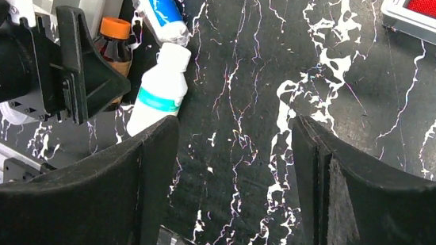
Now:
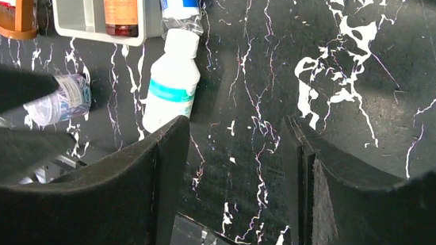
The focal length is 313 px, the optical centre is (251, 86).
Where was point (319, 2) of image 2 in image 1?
[304, 34]
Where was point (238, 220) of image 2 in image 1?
[209, 227]
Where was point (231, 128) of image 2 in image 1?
[211, 140]
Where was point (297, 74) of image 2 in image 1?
[279, 95]
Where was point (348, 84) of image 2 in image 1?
[323, 107]
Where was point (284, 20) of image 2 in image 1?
[272, 45]
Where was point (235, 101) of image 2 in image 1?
[218, 114]
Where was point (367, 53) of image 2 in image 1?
[341, 82]
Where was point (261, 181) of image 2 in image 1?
[235, 191]
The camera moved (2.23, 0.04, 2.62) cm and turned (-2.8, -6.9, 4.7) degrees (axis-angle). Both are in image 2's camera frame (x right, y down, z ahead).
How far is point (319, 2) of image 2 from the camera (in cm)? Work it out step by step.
Match in image 1: (304, 34)
Lens distortion: small
With the camera's turn undone = (304, 34) rotated by (2.8, 6.9, -4.7) degrees = (339, 11)
Shift in x = 339 - 319 = 20 px
Pixels from centre = 339 - 251 = 88 px
Depth = (focal length * move right - pixels from centre * move ahead) / shift = (313 * 2.23 - 88 * 2.62) / 20 = (697.99 - 230.56) / 20 = 467.43 / 20 = 23.4 cm
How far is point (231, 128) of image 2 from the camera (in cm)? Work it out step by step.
Match in image 1: (211, 140)
Lens distortion: small
With the camera's turn undone = (211, 140) rotated by (2.8, 6.9, -4.7) degrees = (253, 126)
Shift in x = 253 - 231 = 22 px
Pixels from centre = 253 - 251 = 2 px
Depth = (focal length * move right - pixels from centre * move ahead) / shift = (313 * 2.23 - 2 * 2.62) / 22 = (697.99 - 5.24) / 22 = 692.75 / 22 = 31.5 cm
